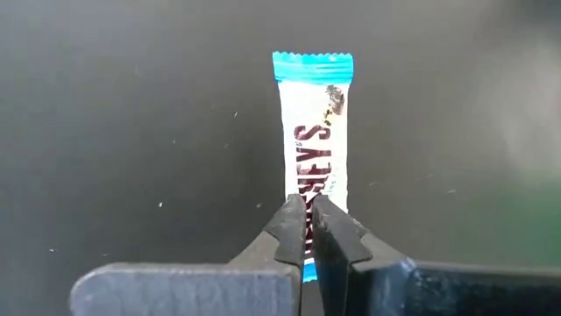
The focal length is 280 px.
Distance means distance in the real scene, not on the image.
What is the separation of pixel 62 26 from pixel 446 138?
9.02 inches

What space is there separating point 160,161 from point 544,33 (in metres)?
0.351

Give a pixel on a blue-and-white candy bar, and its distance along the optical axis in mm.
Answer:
[316, 132], 106 mm

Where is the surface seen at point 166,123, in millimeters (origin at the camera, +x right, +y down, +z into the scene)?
(-52, -17, 128)

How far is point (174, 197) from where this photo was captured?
5.01 inches

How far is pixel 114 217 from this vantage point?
117 millimetres

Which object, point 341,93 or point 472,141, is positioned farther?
point 472,141

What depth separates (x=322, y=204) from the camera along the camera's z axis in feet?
0.305

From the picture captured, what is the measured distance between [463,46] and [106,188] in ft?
0.837

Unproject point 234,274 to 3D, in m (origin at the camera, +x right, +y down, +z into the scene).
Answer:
(-0.006, 0.014, 0.035)

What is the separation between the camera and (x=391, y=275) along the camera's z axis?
0.142 feet

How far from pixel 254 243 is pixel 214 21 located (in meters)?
0.118

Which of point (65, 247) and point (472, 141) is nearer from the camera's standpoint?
point (65, 247)

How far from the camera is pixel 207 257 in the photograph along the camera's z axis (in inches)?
5.17

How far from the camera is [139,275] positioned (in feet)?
0.113

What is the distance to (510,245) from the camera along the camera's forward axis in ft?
0.742

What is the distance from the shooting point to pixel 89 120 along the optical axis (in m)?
0.116

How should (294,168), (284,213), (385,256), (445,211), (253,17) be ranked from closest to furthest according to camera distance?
(385,256) < (284,213) < (294,168) < (253,17) < (445,211)
